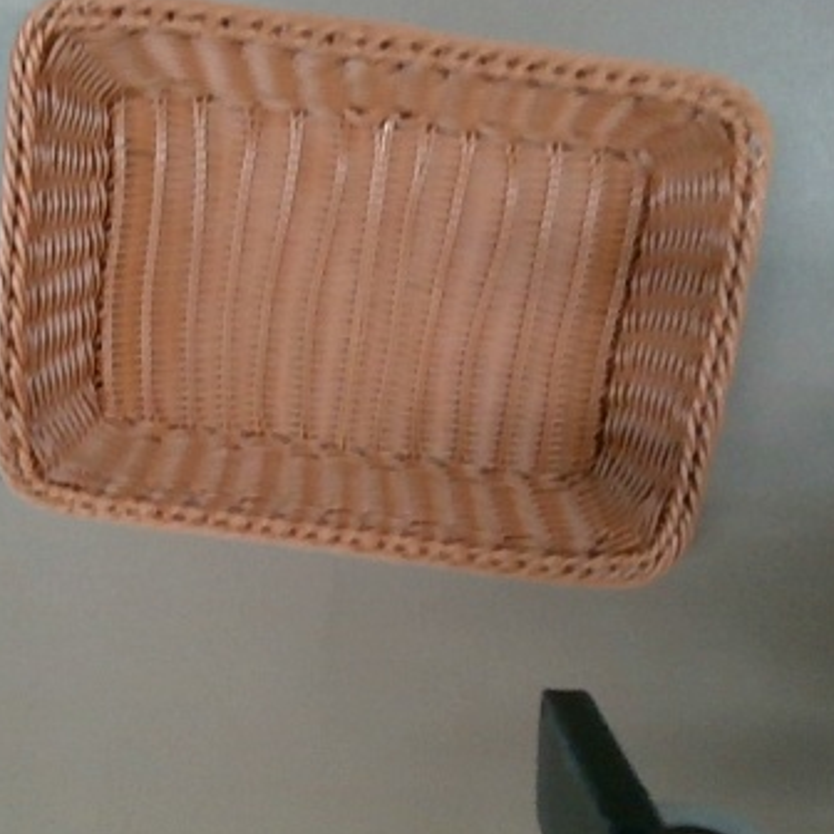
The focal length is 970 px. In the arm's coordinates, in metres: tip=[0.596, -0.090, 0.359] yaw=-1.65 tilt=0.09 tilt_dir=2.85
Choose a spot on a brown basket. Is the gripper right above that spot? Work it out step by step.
Brown basket: pixel (356, 286)
Where the gripper would land: (312, 372)
Gap right in the image ≈ 0.024 m
Gap up in the image ≈ 0.046 m
Image right, in the arm's axes = (cos(yaw), sin(yaw)) = (cos(-1.65), sin(-1.65)) = (-0.079, -0.997)
Image up, in the arm's axes = (-sin(yaw), cos(yaw)) = (0.997, -0.079)
Move = gap right * image right + gap up * image up = 0.024 * (-0.079, -0.997) + 0.046 * (0.997, -0.079) = (0.044, -0.028) m
New position = tip + move = (0.596, -0.090) + (0.044, -0.028) = (0.640, -0.118) m
Distance to move = sqrt(0.044^2 + (-0.028)^2) = 0.052 m
Lined up (within 0.02 m)? 0.052 >= 0.02, so no
